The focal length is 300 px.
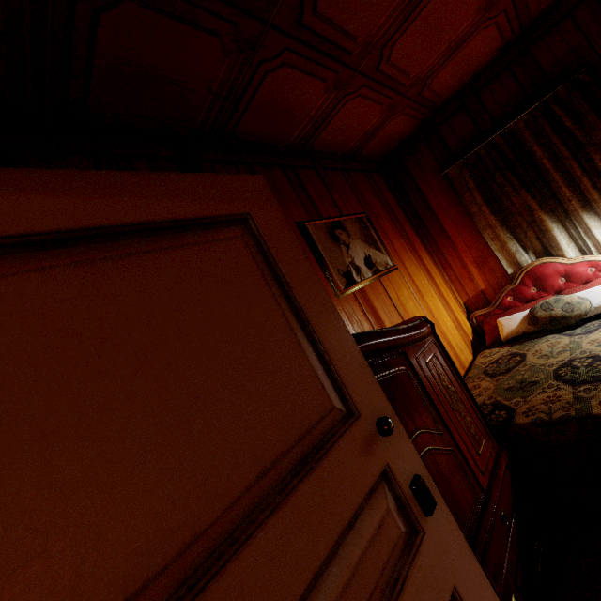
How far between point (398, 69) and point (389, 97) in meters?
0.28

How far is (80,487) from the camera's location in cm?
46

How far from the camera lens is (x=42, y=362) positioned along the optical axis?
0.49 meters

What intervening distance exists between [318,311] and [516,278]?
9.85ft

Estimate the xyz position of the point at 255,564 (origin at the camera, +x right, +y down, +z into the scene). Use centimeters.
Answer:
(-8, 49, 56)

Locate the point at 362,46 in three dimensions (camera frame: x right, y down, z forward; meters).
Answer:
(0.38, -1.56, 1.84)

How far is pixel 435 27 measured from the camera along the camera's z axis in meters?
2.01

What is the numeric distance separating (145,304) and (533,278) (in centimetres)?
351

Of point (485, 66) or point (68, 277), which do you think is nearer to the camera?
point (68, 277)

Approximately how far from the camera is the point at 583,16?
241 centimetres

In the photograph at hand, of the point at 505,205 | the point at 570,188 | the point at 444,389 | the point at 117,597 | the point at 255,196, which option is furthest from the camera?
the point at 505,205

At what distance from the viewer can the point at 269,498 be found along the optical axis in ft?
2.11

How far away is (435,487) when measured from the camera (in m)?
0.94

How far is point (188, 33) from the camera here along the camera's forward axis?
1.29 m

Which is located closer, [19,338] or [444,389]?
[19,338]

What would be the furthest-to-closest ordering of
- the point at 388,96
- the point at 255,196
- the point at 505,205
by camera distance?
the point at 505,205, the point at 388,96, the point at 255,196

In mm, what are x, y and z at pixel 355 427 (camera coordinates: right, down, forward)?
(154, 356, 841)

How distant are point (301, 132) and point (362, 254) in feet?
3.54

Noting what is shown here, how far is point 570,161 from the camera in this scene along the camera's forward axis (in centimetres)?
260

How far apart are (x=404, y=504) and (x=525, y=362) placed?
2.08 meters

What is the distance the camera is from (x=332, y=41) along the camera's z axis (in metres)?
1.70

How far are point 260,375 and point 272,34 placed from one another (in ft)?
5.49

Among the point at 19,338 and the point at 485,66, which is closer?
the point at 19,338
